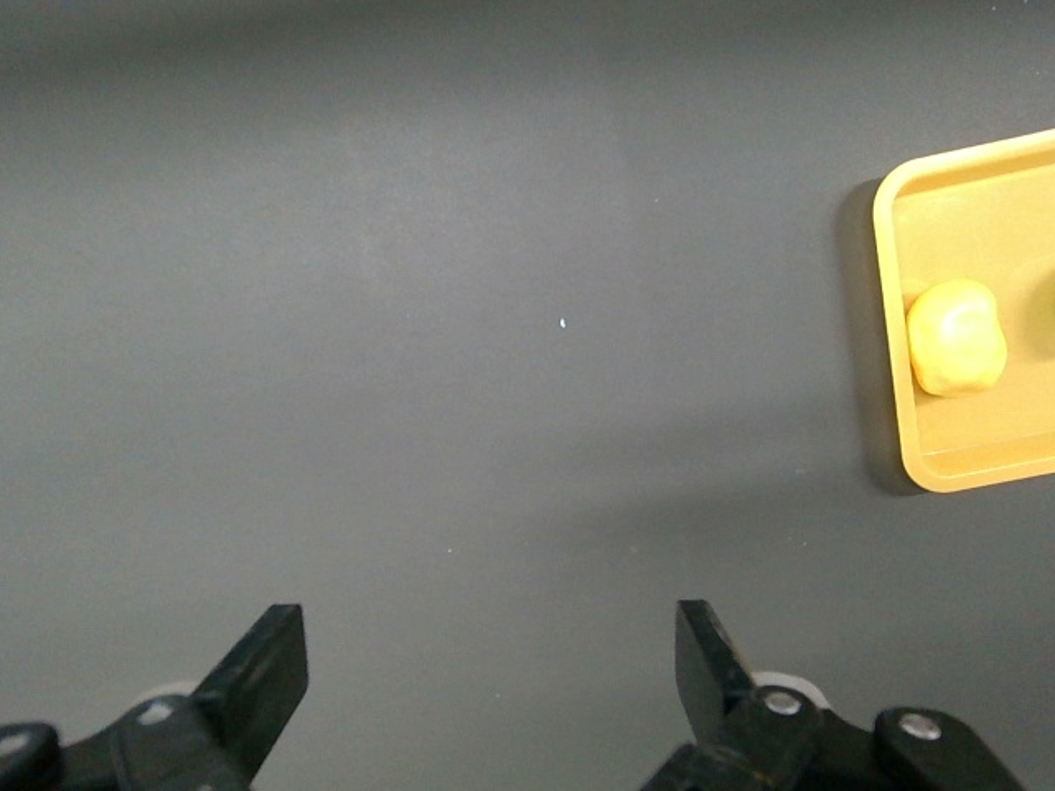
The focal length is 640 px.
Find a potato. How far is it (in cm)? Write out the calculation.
Pixel: (956, 336)
Endpoints: (941, 284), (968, 394)
Size in the image = sqrt((968 - 941)^2 + (394 - 284)^2) = 113 px
Physical size ≈ 8.6 cm
Distance from the camera = focal length * physical size / size in the image = 640 * 8.6 / 113 = 48.7 cm
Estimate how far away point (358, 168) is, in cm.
50.7
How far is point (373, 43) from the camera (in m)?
0.492
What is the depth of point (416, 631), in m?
0.566
